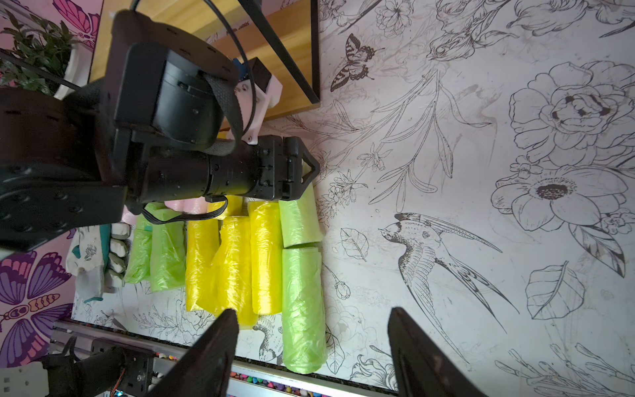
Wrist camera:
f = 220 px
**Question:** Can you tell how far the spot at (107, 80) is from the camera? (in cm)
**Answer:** Maybe 13.9 centimeters.

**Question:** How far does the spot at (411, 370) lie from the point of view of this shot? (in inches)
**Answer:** The spot at (411, 370) sits about 3.2 inches away.

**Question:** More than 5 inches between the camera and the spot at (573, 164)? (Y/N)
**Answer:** Y

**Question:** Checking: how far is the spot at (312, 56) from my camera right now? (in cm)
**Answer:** It's about 36.4 centimeters away.

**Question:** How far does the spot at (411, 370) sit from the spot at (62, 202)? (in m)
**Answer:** Best guess: 0.192 meters.

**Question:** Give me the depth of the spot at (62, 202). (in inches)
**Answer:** About 5.0 inches from the camera.

